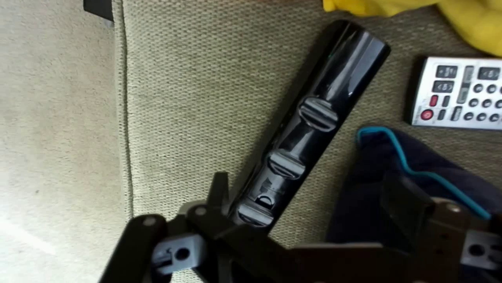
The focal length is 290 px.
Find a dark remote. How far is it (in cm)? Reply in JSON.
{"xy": [301, 138], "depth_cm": 21.5}
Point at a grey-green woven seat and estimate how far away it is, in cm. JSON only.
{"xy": [176, 98], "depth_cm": 23.0}
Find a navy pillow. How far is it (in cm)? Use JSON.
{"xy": [361, 196], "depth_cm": 20.7}
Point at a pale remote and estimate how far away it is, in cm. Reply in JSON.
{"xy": [466, 94], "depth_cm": 21.0}
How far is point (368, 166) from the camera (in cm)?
21.7
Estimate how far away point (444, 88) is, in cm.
20.9
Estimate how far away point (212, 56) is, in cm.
21.6
